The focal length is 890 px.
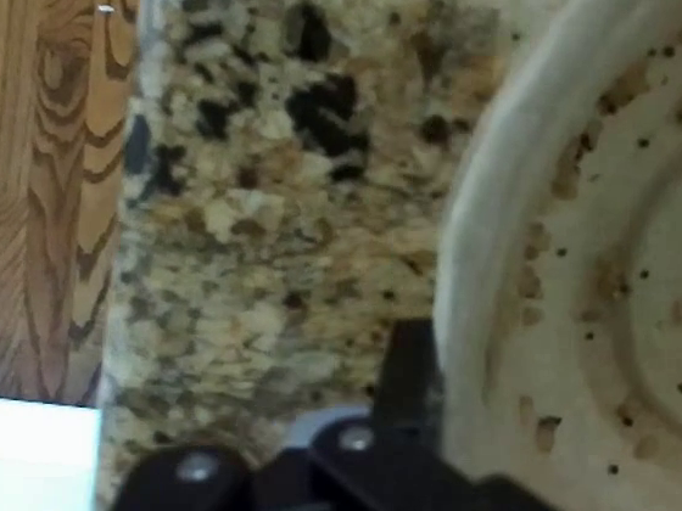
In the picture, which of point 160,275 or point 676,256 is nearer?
point 676,256

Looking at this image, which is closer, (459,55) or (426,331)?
(426,331)

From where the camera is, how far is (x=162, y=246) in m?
0.224

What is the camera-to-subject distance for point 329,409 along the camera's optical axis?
0.753 ft

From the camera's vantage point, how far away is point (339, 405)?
0.753 ft

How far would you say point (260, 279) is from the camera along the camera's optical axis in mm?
224

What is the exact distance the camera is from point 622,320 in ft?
0.667

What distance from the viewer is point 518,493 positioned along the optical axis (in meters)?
0.094

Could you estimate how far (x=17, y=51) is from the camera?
3.724ft

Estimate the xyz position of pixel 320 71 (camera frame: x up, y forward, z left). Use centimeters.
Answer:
(4.3, 21.4, 0.4)

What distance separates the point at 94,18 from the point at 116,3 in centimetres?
3.1

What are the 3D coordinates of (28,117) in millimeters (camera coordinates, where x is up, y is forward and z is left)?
(162, 1150, 358)

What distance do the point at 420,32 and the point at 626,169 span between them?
59 millimetres

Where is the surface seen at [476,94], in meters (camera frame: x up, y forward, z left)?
(0.039, 0.213, -0.032)

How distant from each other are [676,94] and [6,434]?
3.686 ft

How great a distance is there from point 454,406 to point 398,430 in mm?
31

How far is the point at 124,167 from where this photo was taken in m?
0.228

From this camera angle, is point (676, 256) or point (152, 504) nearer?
point (152, 504)

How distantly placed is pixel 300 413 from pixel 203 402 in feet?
0.077

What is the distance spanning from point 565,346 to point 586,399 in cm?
1.5

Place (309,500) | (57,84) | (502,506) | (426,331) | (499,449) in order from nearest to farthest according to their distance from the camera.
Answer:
(502,506), (309,500), (426,331), (499,449), (57,84)

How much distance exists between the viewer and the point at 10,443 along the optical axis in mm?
1157

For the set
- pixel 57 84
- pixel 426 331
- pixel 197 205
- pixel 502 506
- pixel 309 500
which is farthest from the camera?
pixel 57 84
